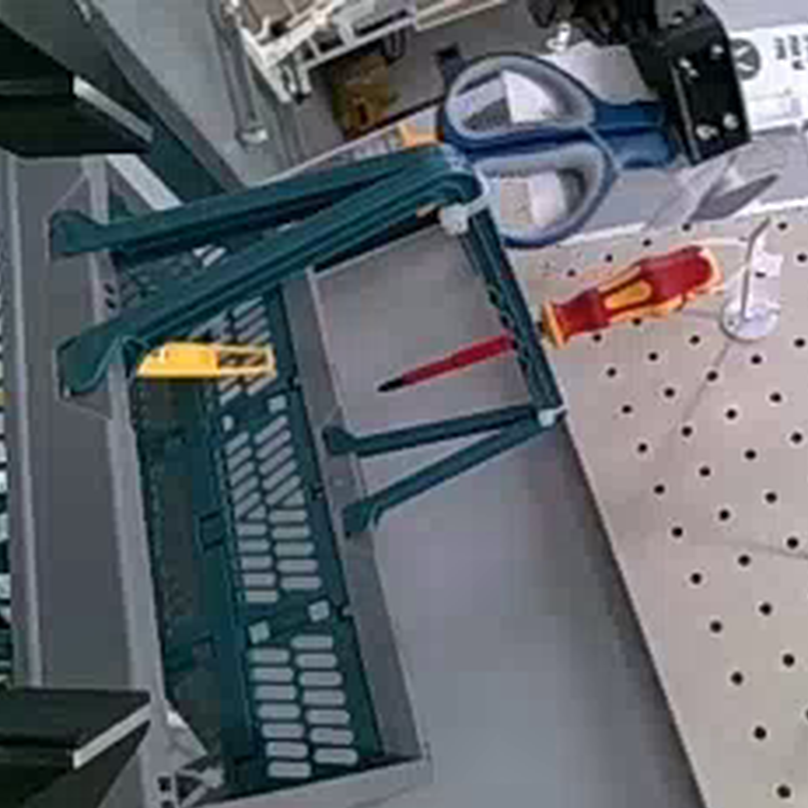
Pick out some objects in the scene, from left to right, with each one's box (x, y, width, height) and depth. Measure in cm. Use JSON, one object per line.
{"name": "teal plastic basket", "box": [119, 255, 269, 539], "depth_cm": 37.3}
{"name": "yellow box cutter", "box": [136, 343, 140, 35], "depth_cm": 40.3}
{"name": "red yellow screwdriver", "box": [378, 245, 343, 147], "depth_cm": 41.7}
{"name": "white pegboard hook", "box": [721, 217, 63, 126], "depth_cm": 48.9}

